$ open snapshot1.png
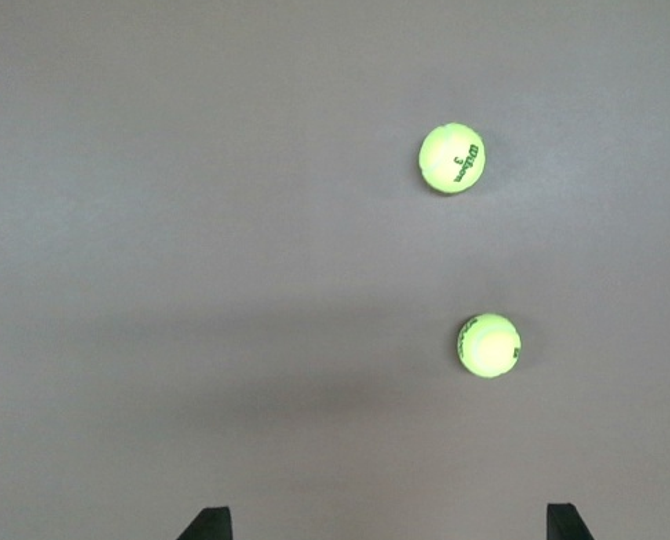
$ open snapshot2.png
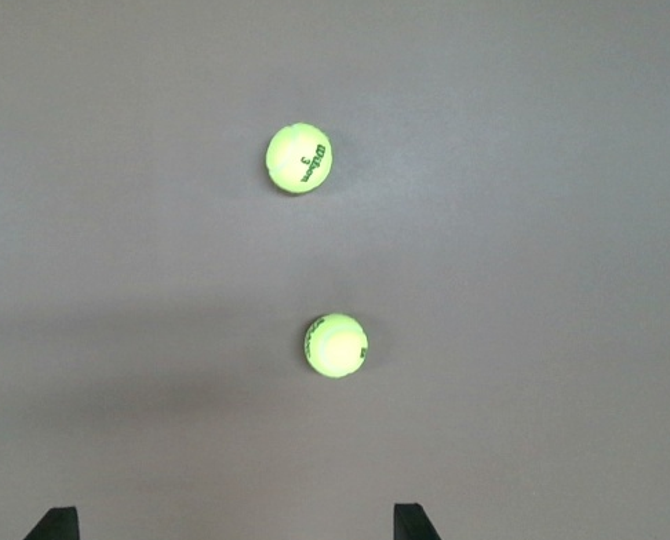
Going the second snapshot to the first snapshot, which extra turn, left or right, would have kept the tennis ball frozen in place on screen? Right.
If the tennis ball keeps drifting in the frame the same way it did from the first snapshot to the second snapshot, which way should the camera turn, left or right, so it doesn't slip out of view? Left.
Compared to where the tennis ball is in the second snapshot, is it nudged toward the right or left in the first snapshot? Right.
